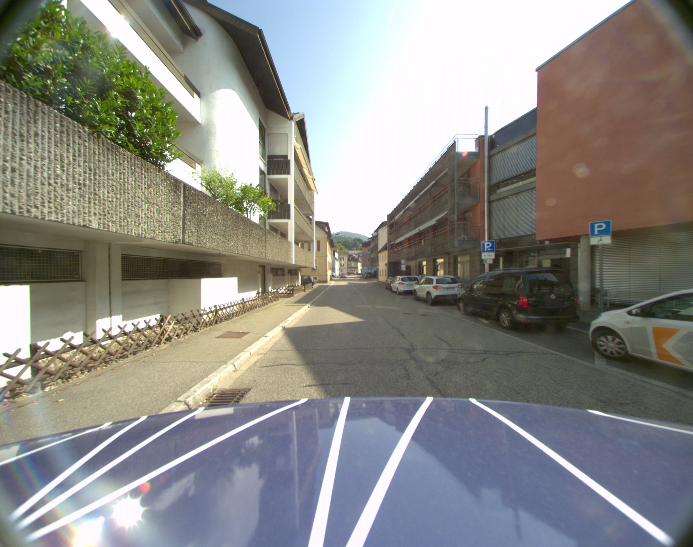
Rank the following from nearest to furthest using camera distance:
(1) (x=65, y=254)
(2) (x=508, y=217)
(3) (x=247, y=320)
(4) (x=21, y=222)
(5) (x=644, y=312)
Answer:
(4) (x=21, y=222) < (5) (x=644, y=312) < (1) (x=65, y=254) < (3) (x=247, y=320) < (2) (x=508, y=217)

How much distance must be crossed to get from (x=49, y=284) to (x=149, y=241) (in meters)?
2.16

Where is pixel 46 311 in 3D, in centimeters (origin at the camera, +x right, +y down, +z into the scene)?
(-524, 61, 424)

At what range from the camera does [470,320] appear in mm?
9141

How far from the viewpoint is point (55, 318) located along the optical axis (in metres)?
4.36

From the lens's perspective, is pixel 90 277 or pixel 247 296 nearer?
pixel 90 277

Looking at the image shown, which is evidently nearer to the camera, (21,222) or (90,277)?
(21,222)

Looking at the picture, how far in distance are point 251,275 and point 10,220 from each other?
10115 millimetres

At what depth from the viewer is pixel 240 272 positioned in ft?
37.2

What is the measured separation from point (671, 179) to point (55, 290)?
1559 cm

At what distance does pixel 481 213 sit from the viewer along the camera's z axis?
15.9 meters

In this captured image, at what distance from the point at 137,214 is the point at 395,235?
101ft

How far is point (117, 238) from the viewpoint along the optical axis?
3.70m

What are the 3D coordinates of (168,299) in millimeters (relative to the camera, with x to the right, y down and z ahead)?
(-5083, 653, 6911)

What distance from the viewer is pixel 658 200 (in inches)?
296

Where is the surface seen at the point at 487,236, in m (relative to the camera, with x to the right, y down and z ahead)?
(8.96, -2.55, 15.63)

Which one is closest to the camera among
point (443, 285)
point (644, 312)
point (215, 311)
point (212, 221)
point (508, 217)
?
point (644, 312)

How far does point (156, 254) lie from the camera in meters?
6.14

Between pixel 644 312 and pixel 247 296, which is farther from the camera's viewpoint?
pixel 247 296

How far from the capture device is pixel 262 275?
15.0 metres

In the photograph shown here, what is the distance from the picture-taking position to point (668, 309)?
3854 mm

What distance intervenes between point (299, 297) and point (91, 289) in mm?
12465

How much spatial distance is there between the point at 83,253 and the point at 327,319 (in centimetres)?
658
